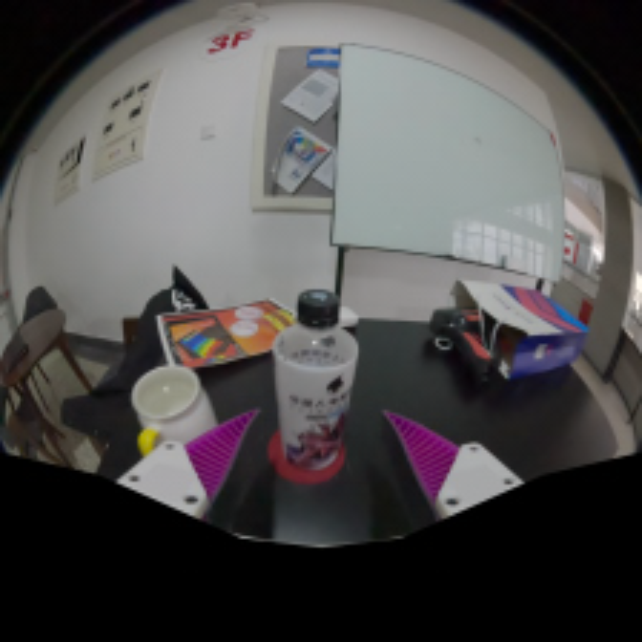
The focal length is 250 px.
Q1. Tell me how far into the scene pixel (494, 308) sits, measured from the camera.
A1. 47.3 cm.

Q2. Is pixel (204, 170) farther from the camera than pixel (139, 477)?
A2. Yes.

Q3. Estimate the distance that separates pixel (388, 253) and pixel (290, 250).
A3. 49.0 cm.

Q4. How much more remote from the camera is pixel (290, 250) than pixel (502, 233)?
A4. 47.2 cm.

